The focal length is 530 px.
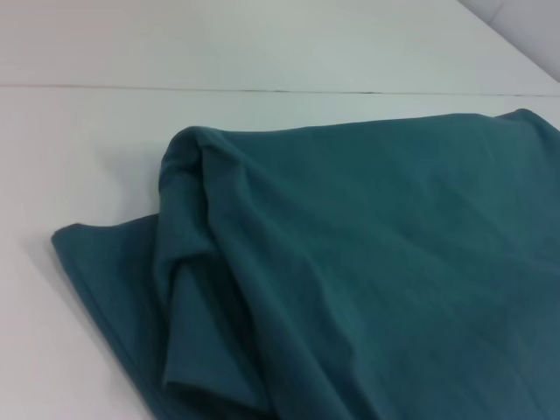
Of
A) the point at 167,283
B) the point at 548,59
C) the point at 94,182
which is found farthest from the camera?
the point at 548,59

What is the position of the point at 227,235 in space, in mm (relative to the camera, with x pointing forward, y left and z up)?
(267, 24, -11)

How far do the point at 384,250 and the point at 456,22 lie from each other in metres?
0.62

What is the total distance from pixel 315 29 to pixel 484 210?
0.28 metres

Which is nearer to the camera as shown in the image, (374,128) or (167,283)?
(167,283)

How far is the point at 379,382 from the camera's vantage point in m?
0.26

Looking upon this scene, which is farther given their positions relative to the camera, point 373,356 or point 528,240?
point 528,240

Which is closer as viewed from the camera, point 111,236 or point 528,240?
point 111,236

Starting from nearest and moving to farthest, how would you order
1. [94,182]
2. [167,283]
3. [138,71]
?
1. [167,283]
2. [94,182]
3. [138,71]

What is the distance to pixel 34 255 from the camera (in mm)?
245

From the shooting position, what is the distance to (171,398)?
0.22m

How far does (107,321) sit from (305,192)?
151 millimetres

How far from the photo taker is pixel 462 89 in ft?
2.06

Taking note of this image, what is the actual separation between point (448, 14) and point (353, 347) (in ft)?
2.38

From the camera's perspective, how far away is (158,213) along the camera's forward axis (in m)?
0.28

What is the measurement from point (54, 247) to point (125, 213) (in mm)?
46

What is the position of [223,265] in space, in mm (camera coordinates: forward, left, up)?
(262, 25, -26)

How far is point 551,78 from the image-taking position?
826 mm

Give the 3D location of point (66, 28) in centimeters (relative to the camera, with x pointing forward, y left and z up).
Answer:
(39.0, 15.0, 13.4)

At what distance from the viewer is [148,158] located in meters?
0.32

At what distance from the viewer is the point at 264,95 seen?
43.4 centimetres

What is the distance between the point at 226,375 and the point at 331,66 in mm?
380

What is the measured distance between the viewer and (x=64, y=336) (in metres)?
0.22
